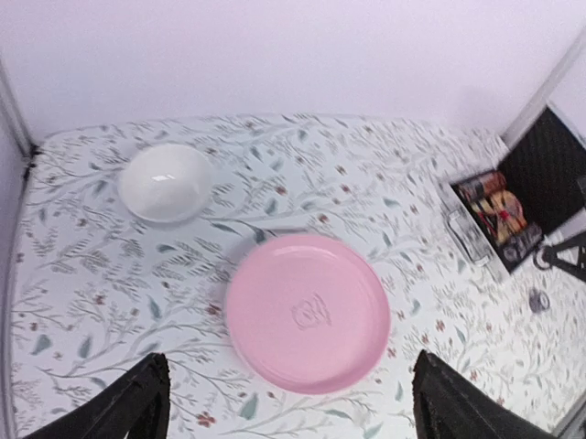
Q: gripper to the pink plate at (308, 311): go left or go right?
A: Right!
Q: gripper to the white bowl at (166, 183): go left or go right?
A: Left!
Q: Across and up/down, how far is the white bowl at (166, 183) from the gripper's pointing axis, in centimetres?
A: It's 16.5 centimetres left and 4.1 centimetres down.
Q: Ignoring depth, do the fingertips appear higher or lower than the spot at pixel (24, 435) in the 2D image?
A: In the 2D image, the fingertips appear higher than the spot at pixel (24, 435).
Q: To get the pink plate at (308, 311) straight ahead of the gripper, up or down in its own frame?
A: The gripper should go down.
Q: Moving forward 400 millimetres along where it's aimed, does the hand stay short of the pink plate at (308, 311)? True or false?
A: false
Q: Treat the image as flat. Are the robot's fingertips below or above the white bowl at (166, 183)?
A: In the image, the robot's fingertips are below the white bowl at (166, 183).
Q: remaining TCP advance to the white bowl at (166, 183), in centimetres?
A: The white bowl at (166, 183): 30.6 centimetres.
